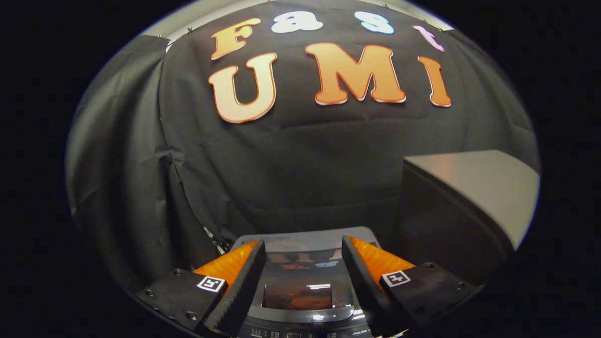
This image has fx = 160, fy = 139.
Which one is deeper in the image, the surface at x=213, y=159 or the surface at x=243, y=77? The surface at x=213, y=159
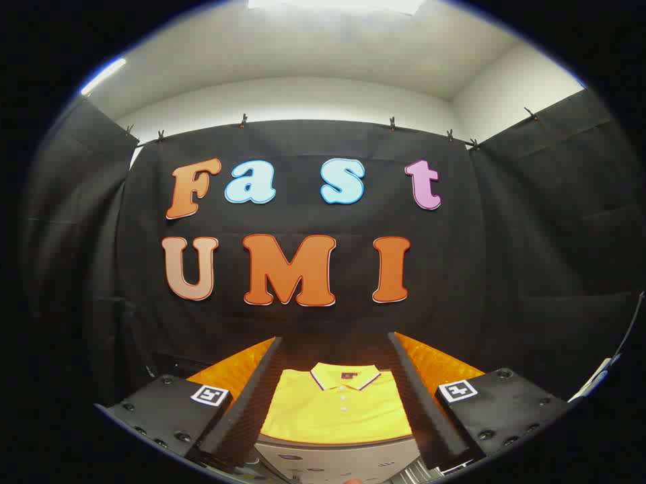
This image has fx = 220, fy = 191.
Which one is deeper in the image, the surface at x=406, y=180 or the surface at x=195, y=248? The surface at x=406, y=180
